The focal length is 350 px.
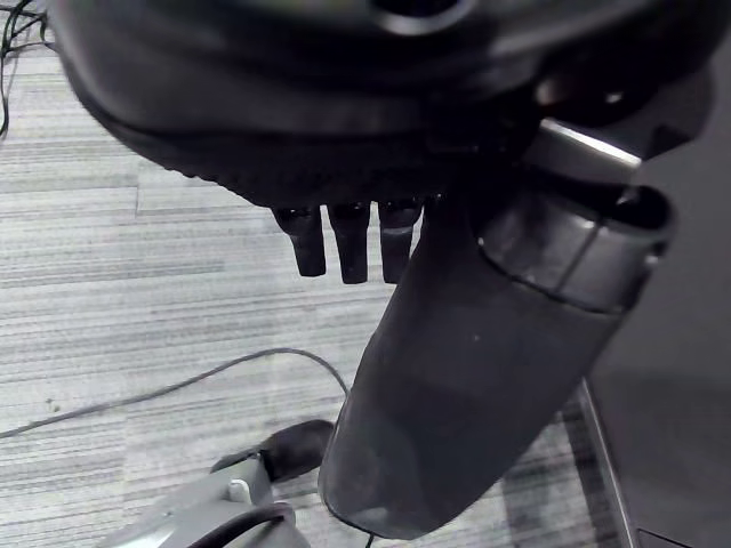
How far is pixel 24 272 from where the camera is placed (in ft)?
1.824

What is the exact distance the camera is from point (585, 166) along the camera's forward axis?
0.052m

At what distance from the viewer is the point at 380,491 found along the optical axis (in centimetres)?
9.9

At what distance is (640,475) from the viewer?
330 millimetres

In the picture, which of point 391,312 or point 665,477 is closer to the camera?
point 391,312

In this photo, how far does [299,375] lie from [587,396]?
1.357 ft

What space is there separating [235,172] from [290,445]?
49.5 centimetres

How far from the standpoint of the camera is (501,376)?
0.224 ft

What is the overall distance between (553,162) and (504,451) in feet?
0.203

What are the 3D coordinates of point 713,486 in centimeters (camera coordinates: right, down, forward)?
(25.6, 15.3, 26.7)

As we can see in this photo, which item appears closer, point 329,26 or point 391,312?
point 329,26

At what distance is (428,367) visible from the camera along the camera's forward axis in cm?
7.3

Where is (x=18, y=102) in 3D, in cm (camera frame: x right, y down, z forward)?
(-65.8, -34.0, 62.3)

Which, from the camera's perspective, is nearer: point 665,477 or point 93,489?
point 665,477

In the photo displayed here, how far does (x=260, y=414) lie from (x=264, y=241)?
0.971 feet

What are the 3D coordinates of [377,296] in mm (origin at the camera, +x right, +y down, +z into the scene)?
(-7, 14, 642)

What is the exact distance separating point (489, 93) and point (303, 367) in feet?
1.905

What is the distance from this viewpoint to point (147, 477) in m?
0.518

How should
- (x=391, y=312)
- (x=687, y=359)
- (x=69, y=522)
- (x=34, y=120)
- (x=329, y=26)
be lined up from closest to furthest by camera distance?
(x=329, y=26)
(x=391, y=312)
(x=687, y=359)
(x=69, y=522)
(x=34, y=120)

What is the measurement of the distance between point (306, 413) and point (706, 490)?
48.3 centimetres

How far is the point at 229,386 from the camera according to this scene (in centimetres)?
56.2

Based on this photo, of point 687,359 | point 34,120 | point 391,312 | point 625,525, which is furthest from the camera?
point 34,120

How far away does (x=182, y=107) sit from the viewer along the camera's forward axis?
0.161 feet
